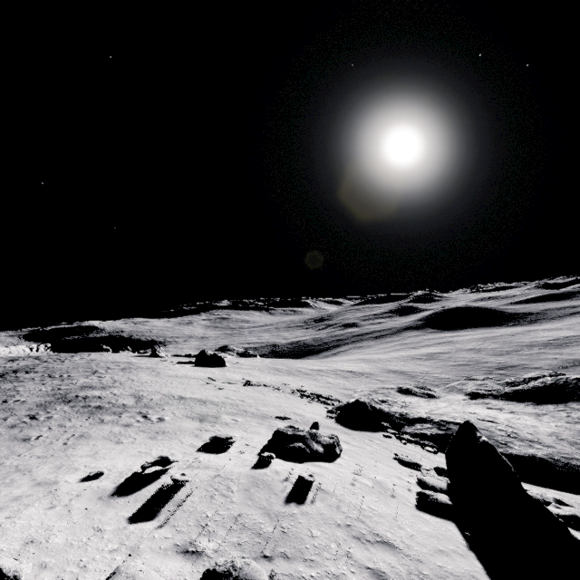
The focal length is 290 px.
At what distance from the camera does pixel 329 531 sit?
6.77m

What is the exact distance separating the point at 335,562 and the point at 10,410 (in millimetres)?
26435

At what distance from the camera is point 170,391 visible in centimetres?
2623

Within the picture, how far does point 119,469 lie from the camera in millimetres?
9531

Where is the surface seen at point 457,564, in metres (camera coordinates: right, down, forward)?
(3.74, 6.13, 6.48)

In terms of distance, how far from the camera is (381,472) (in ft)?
36.8

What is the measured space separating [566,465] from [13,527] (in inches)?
990

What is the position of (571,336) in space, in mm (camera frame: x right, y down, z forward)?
(69559, 11537, 71688)

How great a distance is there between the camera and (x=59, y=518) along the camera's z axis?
21.1 ft

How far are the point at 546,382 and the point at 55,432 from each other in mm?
43589

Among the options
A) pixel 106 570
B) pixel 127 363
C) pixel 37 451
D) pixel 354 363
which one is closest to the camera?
pixel 106 570

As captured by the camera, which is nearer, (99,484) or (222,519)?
(222,519)

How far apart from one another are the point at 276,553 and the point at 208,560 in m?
1.37

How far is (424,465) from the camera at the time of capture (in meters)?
14.7

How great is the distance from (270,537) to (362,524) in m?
2.45

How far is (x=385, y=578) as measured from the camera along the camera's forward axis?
5695 millimetres

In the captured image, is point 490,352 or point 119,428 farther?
point 490,352

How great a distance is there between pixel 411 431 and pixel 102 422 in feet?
68.6

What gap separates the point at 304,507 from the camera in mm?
7555

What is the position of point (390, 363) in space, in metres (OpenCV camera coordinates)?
(22.68, 16.73, 65.69)

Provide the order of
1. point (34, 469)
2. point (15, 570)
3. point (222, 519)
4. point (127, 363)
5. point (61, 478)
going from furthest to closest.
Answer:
point (127, 363) → point (34, 469) → point (61, 478) → point (222, 519) → point (15, 570)

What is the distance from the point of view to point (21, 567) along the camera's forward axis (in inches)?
172

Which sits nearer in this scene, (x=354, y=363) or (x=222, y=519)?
(x=222, y=519)
